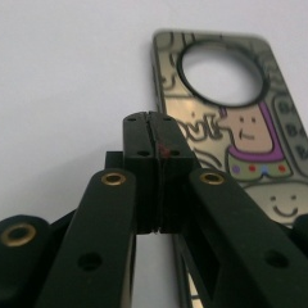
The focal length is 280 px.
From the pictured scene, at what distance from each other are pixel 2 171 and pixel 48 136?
0.145ft

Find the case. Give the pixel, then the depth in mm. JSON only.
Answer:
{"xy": [252, 148], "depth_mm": 215}

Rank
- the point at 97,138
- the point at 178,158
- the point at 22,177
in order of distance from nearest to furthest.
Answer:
the point at 178,158, the point at 22,177, the point at 97,138

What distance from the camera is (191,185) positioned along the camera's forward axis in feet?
0.266

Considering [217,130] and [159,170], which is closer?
[159,170]

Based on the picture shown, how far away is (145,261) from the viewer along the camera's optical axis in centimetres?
16.4

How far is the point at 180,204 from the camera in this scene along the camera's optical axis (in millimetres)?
92

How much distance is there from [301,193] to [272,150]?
0.036m

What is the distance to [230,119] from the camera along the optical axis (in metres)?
0.224

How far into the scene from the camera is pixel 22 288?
4.8 cm

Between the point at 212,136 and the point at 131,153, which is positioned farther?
the point at 212,136

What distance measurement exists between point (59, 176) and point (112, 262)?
0.416 feet

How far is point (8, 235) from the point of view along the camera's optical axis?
5.9 cm

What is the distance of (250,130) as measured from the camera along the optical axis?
0.223m

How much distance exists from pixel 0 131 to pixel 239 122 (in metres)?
0.172

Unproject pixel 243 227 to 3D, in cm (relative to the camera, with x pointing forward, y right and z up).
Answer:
(6.4, 2.0, -1.7)

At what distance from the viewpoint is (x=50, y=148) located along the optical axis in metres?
0.180

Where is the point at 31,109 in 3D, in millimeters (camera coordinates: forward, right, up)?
(193, -88, 32)
